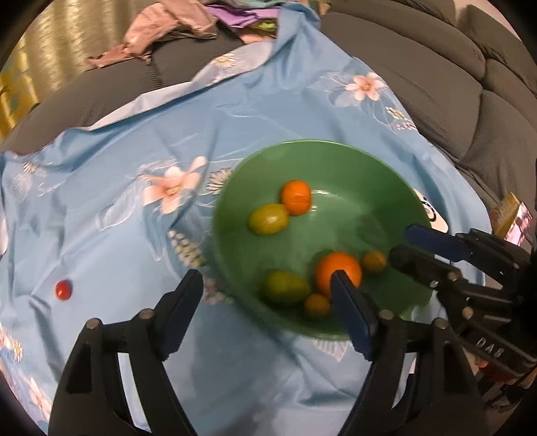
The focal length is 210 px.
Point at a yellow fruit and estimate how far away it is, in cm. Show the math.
Position in the image: (271, 218)
Opposite edges: (250, 229), (286, 210)
Span in the image = sqrt((286 - 250)^2 + (229 - 210)^2) = 41 px
Actual span ≈ 4.4 cm
Depth = focal length * actual span / span in the image = 210 * 4.4 / 41 = 22.5 cm
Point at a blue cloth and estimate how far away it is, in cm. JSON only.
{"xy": [92, 206], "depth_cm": 24.1}
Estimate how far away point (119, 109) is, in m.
0.332
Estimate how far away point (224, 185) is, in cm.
17.8
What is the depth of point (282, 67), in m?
0.478
